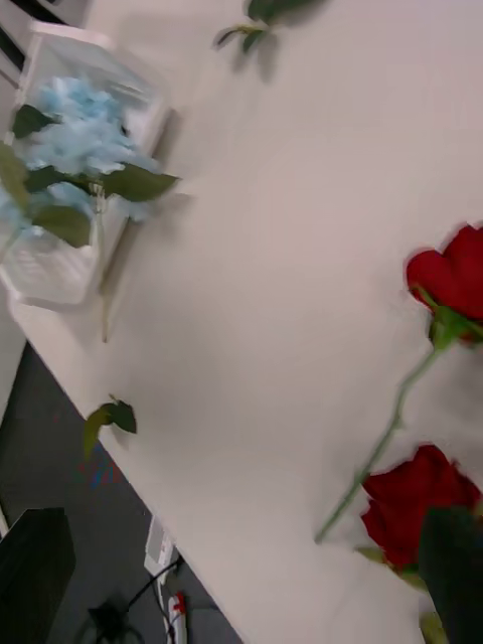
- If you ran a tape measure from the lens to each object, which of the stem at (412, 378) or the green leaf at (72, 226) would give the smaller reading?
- The stem
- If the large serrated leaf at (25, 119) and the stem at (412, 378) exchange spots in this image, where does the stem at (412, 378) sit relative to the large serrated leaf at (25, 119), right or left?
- Left
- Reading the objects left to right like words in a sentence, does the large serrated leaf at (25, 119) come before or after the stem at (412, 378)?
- Before
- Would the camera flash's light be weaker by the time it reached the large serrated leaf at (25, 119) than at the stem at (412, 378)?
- Yes
